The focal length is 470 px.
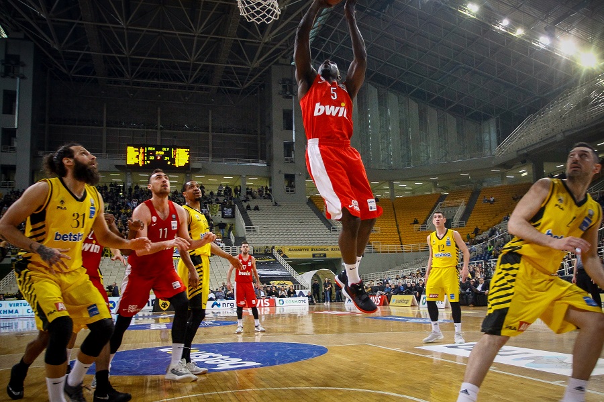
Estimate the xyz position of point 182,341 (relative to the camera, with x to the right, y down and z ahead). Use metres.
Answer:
(-1.34, 1.58, 5.27)

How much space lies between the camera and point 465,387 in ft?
10.2

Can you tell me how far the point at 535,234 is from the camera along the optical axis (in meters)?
3.19

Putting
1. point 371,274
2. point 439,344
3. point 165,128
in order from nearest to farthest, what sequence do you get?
point 439,344 < point 371,274 < point 165,128

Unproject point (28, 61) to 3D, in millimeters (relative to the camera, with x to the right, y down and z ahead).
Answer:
(-16999, -8677, 29078)

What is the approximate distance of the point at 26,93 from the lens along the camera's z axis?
29109 mm

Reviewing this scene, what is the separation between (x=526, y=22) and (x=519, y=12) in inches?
32.0

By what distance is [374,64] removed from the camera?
1308 inches

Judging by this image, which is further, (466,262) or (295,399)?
(466,262)

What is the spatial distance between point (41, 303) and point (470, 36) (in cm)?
2869

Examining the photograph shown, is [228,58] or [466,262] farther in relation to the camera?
[228,58]

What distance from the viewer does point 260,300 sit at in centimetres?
2050

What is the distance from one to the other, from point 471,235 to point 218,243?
15.0 m

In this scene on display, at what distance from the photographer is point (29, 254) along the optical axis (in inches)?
144

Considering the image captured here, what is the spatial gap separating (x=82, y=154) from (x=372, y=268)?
2624cm

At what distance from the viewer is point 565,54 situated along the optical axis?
26.0 metres

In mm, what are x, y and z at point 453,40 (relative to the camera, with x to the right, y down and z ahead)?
(9164, -9713, 28328)

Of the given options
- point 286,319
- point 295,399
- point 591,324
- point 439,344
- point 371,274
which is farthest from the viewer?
point 371,274

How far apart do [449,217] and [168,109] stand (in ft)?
74.7

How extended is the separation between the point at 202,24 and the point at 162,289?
82.2ft

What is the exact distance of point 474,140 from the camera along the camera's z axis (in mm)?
35812

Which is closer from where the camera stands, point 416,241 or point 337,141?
point 337,141

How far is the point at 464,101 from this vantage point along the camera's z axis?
1358 inches
